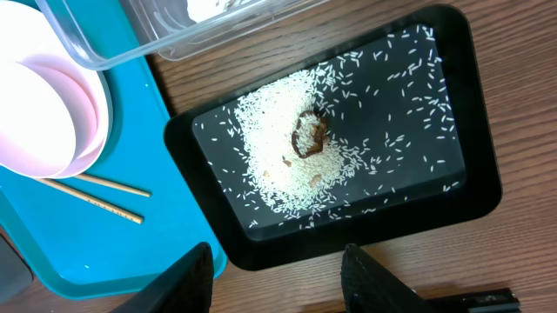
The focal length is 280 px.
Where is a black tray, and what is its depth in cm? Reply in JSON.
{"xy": [265, 246], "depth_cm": 33.5}
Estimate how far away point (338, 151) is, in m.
0.288
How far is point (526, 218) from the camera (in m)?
0.287
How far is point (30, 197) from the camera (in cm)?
37.6
